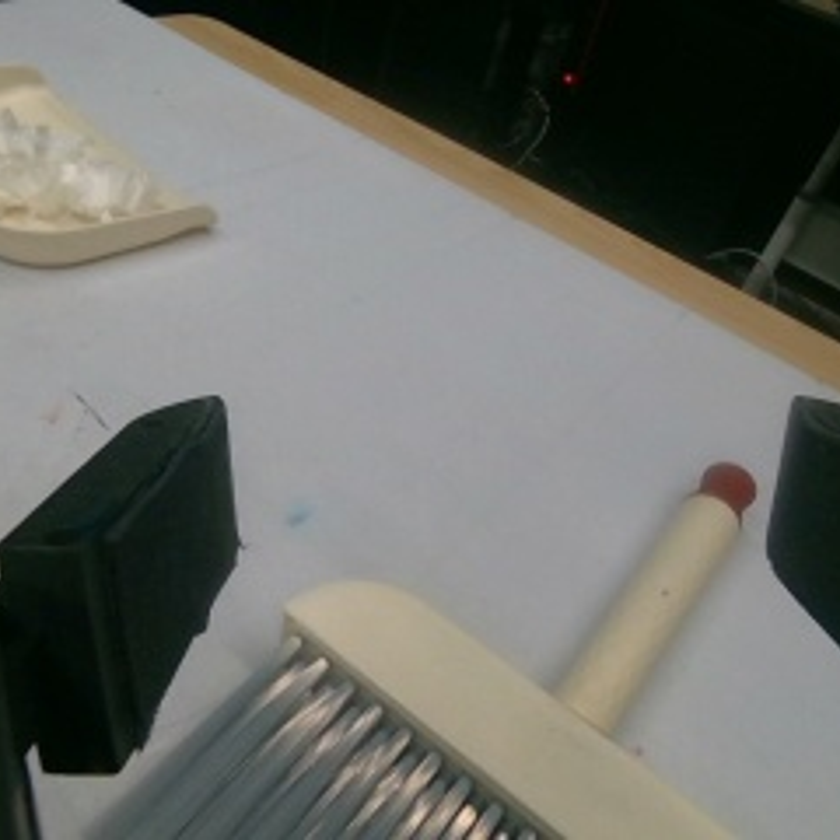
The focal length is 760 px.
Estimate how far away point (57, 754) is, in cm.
6.8
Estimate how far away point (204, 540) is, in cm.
8.8
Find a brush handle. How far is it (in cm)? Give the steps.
Position in the image: (596, 691)
Edges: (633, 576), (686, 610)
Span in pixels = sqrt((686 - 633)^2 + (610 - 576)^2) = 63 px
True span ≈ 1.9 cm
Distance = focal length * true span / span in pixels = 760 * 1.9 / 63 = 22.9 cm
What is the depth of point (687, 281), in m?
0.496
